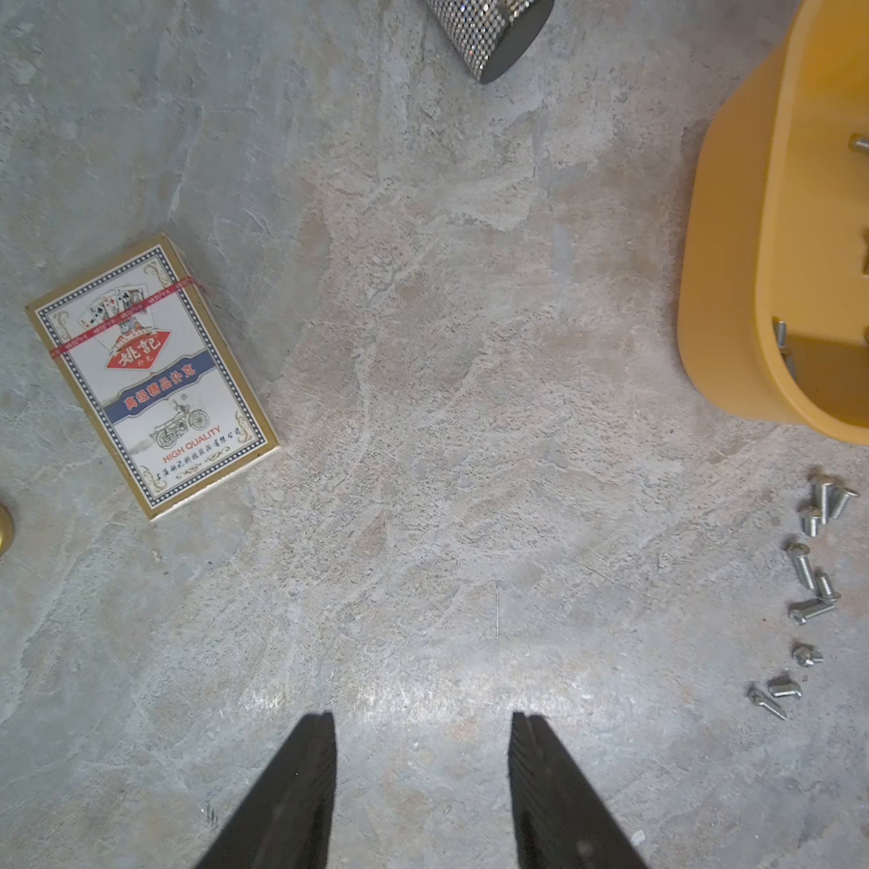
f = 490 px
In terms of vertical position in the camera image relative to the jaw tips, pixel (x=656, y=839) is further down.
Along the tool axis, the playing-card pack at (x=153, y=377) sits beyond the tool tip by 115 mm.
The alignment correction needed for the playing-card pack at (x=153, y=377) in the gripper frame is 105 mm left and 28 mm up.
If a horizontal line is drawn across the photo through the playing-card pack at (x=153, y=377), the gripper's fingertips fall below it.
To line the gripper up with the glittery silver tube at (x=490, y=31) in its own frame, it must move 137 mm up.
